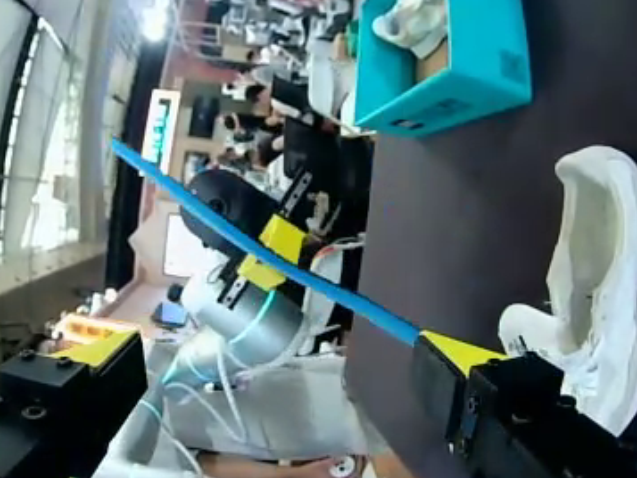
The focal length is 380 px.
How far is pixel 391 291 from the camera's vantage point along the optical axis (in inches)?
32.51

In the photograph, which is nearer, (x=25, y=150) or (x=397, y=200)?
(x=397, y=200)

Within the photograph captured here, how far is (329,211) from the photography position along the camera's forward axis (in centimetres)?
190.3

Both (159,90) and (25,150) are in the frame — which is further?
(159,90)

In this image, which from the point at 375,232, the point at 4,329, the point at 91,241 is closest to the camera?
the point at 375,232

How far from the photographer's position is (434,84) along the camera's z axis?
43.7 centimetres

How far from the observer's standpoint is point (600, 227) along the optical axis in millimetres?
272

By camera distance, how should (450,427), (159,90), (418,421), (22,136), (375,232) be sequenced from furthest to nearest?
(159,90)
(22,136)
(375,232)
(418,421)
(450,427)

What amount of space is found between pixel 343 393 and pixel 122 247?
7.309m

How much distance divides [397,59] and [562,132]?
0.472 m

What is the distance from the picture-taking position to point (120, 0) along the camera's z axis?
4855 millimetres

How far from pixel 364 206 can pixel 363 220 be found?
75 millimetres

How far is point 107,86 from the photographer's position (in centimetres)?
563.3

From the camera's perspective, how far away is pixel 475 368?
0.080 meters

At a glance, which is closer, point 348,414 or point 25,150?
point 348,414

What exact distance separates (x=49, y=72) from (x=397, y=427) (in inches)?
277.64

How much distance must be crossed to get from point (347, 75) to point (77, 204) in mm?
6280

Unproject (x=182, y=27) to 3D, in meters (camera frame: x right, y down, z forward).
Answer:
(-2.372, -3.758, 5.615)

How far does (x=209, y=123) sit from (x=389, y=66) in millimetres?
6334

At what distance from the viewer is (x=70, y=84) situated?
17.033 feet

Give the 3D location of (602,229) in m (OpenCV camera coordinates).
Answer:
(0.260, -0.001, 0.272)

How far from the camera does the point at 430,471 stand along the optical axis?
547 mm

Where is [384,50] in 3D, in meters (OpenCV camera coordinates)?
(0.152, -0.403, 0.734)
